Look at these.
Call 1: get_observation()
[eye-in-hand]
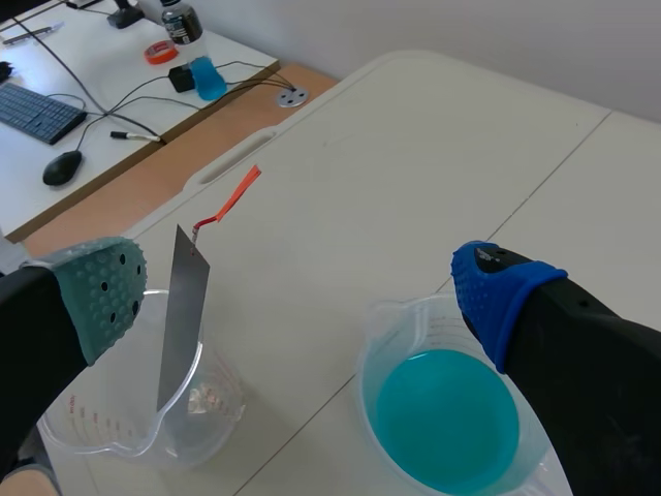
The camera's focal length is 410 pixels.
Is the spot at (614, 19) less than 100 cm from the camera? yes
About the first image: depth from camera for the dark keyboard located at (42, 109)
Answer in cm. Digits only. 101.2
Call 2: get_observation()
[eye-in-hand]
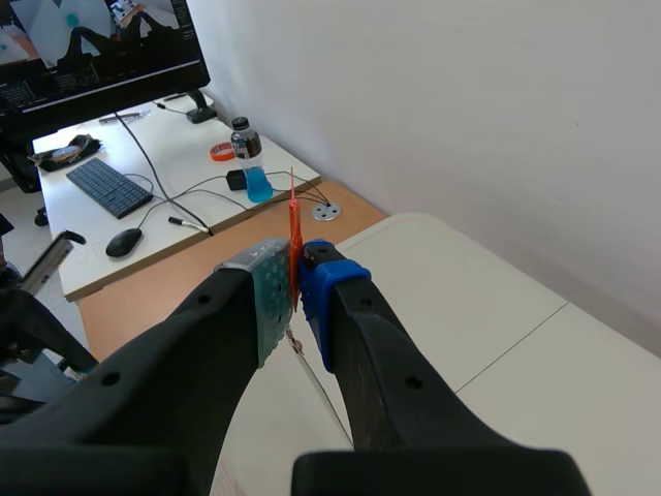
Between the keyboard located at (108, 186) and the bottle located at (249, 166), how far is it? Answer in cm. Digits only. 50.9
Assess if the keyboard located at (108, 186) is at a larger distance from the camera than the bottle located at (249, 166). yes
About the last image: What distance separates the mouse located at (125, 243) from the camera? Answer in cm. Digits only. 98.2
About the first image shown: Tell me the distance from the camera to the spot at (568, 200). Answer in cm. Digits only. 33.0
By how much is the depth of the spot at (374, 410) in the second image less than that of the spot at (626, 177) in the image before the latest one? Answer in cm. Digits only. 26.5
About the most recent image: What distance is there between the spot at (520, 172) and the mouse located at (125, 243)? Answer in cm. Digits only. 88.4
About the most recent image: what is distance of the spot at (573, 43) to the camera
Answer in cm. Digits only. 46.8
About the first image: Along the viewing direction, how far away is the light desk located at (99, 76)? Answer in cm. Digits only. 109.4
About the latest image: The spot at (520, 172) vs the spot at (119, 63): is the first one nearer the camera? yes
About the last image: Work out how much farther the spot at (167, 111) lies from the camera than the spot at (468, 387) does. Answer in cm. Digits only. 122.4
